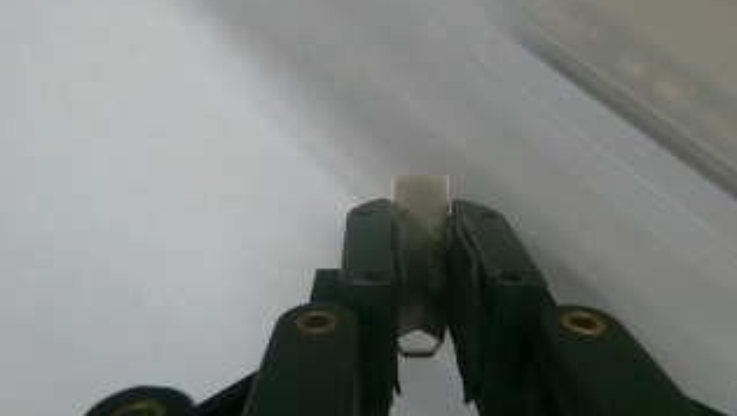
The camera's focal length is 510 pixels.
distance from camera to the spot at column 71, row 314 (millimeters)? 148 millimetres
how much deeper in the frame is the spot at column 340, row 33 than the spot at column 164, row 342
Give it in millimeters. 25 millimetres
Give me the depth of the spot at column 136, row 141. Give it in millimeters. 164 millimetres
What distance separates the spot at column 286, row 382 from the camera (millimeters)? 59 millimetres
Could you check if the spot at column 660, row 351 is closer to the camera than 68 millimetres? No
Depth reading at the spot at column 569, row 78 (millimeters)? 152 millimetres
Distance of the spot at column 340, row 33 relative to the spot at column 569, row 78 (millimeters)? 73 millimetres
